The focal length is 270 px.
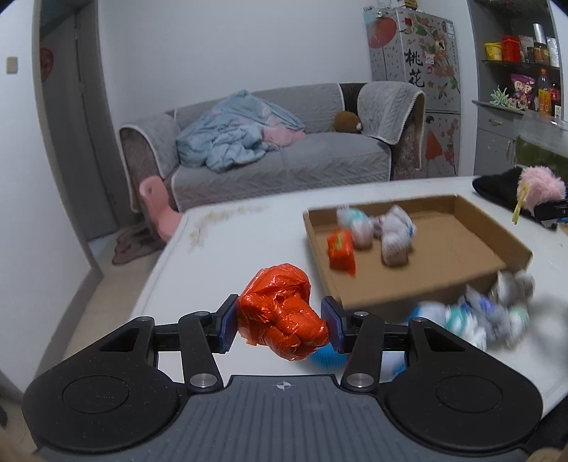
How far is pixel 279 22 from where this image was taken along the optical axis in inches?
55.41

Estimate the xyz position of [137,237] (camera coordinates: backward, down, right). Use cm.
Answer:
(-165.6, -2.6, -101.8)

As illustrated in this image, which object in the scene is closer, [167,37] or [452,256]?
[452,256]

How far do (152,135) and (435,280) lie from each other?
4.391 feet

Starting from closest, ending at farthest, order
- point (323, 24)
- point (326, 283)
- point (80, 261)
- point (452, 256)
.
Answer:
point (326, 283) < point (452, 256) < point (80, 261) < point (323, 24)

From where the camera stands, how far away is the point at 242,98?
1528 mm

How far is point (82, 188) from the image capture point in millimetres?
1591

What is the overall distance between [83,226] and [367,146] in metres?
2.152

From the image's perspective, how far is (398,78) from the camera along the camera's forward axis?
53.15 inches

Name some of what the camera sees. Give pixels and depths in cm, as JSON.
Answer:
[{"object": "cardboard tray", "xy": [511, 245], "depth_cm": 30.8}]

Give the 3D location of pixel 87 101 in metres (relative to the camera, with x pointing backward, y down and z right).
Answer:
(-1.334, -1.024, -1.434)

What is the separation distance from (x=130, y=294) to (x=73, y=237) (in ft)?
1.464

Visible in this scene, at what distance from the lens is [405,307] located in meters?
0.267

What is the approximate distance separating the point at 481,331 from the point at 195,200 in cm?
128.3

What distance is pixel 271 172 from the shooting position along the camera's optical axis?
49.80 inches

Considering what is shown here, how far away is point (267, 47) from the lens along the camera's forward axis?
4.918 ft

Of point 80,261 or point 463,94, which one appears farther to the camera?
point 463,94

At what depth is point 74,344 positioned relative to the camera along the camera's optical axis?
86.8cm
